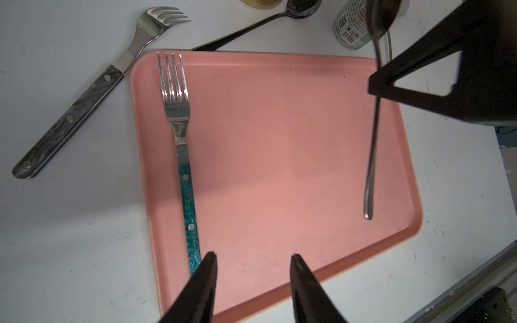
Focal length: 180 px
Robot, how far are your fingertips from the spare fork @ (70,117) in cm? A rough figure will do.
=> 19
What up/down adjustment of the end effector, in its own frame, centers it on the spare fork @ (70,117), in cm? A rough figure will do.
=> up 5
